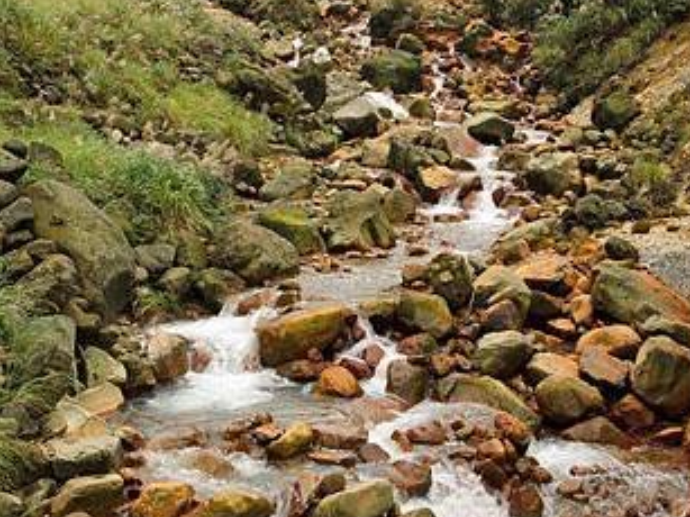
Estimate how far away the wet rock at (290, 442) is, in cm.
565.6
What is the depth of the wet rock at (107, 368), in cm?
636.7
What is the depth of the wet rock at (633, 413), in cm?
627.3
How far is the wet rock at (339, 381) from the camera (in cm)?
667.0
